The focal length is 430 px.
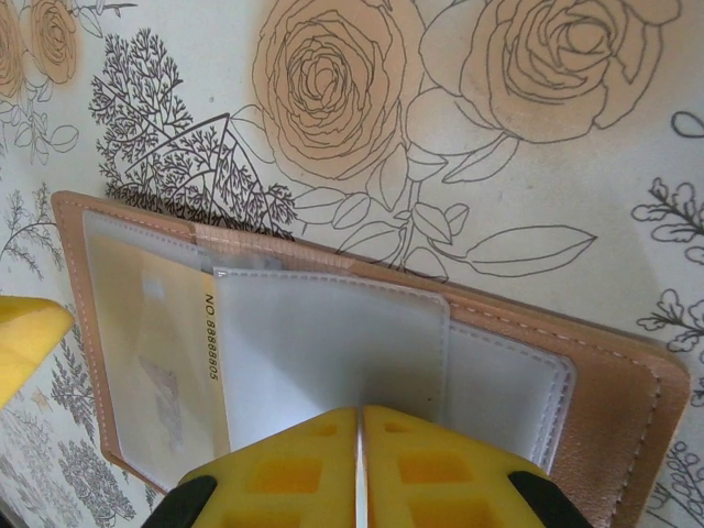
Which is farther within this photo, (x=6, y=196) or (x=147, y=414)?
(x=6, y=196)

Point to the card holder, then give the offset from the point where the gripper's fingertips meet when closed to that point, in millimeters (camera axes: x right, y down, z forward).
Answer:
(616, 384), offset (40, -16, -26)

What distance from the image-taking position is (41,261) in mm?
181

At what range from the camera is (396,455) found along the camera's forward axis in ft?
0.23

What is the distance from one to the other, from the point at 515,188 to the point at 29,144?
17.6 cm

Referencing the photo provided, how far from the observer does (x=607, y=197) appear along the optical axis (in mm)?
63

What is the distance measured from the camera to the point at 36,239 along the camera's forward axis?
177 mm

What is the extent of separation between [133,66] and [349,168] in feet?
0.24

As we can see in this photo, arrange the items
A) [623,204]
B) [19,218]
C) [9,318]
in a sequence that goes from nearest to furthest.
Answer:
[623,204], [9,318], [19,218]

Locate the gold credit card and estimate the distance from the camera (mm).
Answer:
(153, 363), 138 mm

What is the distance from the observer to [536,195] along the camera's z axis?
0.07 m

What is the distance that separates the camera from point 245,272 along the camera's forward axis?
0.10 meters

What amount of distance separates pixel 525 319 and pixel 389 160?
37mm

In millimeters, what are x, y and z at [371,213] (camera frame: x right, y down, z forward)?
(3, -10, 86)

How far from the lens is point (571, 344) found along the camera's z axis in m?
0.07

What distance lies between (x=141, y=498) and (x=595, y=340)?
0.659 feet

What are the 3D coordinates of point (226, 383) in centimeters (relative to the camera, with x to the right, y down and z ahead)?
(-3.5, 3.3, 11.7)

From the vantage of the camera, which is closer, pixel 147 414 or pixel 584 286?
pixel 584 286

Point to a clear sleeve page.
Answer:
(329, 341)

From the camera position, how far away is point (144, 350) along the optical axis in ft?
0.46
